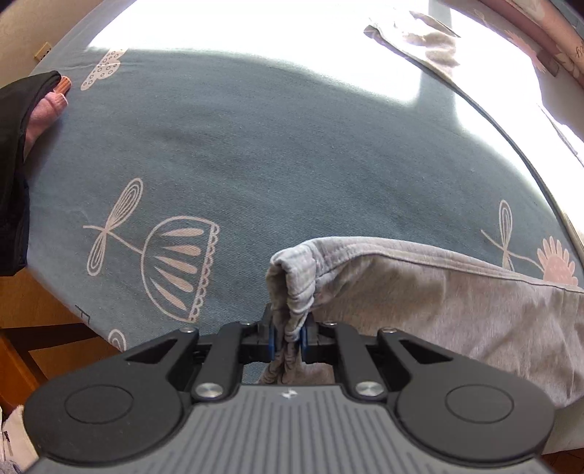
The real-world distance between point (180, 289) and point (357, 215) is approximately 0.185 m.
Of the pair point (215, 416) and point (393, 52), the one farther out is point (393, 52).
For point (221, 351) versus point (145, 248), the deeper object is point (145, 248).
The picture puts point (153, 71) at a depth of 0.290 m.
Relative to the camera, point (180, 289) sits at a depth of 0.249 m.
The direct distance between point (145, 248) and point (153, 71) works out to 0.253 m.
